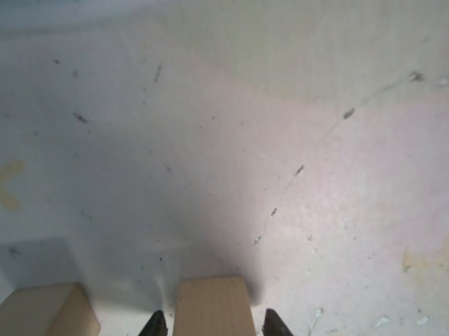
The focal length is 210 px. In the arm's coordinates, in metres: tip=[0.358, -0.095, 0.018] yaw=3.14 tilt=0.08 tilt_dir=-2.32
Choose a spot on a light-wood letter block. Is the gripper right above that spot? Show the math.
Light-wood letter block: pixel (213, 314)
Spot straight below the gripper: (213, 306)
Error right in the image ≈ -0.001 m
Error up in the image ≈ 0.015 m (measured in the arm's xy plane; from this camera angle, the point appears below the landing spot)
Image right, in the arm's axes = (cos(yaw), sin(yaw)) = (cos(3.14), sin(3.14)) = (-1.000, 0.002)
Image up, in the arm's axes = (-sin(yaw), cos(yaw)) = (-0.002, -1.000)
Move = error right × image right + error up × image up = -0.001 × (-1.000, 0.002) + 0.015 × (-0.002, -1.000) = (0.001, -0.015) m
Goal = tip + move = (0.358, -0.095) + (0.001, -0.015) = (0.359, -0.110) m
Length of the move = √(0.001² + (-0.015)²) = 0.015 m
Lined up (within 0.02 m)? 0.015 < 0.02, so yes
